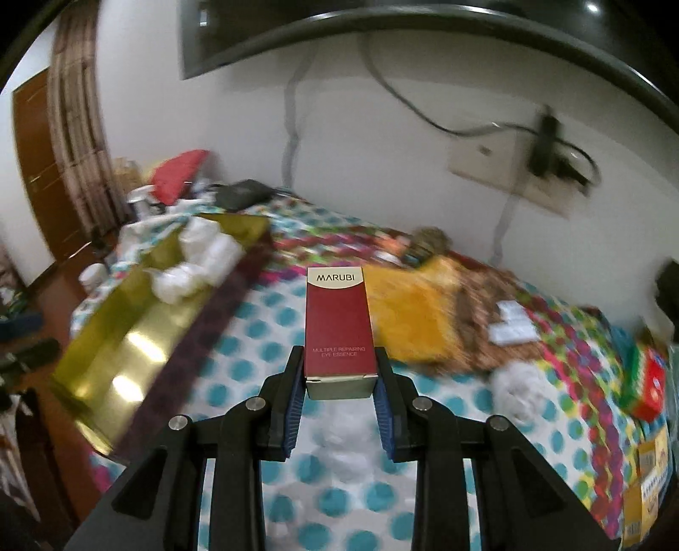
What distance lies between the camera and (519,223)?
0.917ft

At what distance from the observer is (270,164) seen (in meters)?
0.487

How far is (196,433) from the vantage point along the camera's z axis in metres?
0.065

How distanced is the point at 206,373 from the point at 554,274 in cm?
45.2

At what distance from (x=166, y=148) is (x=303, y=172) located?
0.713m

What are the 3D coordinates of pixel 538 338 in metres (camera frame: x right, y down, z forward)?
(0.179, 0.045, 0.182)

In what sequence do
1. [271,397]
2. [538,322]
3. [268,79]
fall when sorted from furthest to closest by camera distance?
1. [268,79]
2. [538,322]
3. [271,397]

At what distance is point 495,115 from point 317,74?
272mm

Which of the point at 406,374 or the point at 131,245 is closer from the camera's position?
the point at 406,374

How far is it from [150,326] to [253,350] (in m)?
0.147

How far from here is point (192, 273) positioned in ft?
0.919

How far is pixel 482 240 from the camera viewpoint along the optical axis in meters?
0.329

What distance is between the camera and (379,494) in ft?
0.475

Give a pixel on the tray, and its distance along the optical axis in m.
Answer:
(127, 339), 0.238 m

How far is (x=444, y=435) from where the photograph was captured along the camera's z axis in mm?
62

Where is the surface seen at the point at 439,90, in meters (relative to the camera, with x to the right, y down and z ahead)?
(0.125, -0.248, 0.240)

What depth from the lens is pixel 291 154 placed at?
441 mm

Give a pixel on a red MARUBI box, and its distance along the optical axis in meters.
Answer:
(338, 326), 0.110 meters

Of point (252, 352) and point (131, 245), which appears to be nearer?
point (252, 352)
